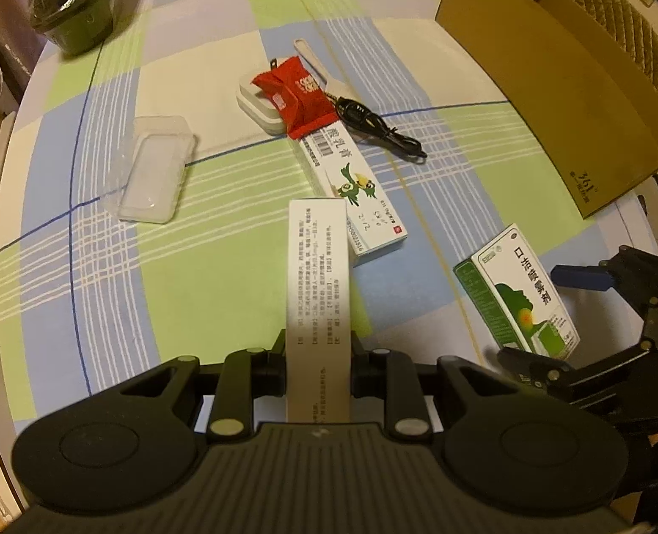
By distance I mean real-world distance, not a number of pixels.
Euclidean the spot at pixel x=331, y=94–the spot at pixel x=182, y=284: 0.198 m
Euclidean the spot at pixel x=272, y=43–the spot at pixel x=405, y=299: 0.300 m
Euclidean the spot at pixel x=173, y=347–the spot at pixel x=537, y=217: 0.328 m
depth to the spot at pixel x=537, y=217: 0.252 m
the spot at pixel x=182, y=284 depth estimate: 0.208 m
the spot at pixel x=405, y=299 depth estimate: 0.219 m
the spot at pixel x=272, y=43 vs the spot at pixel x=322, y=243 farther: the spot at pixel x=272, y=43
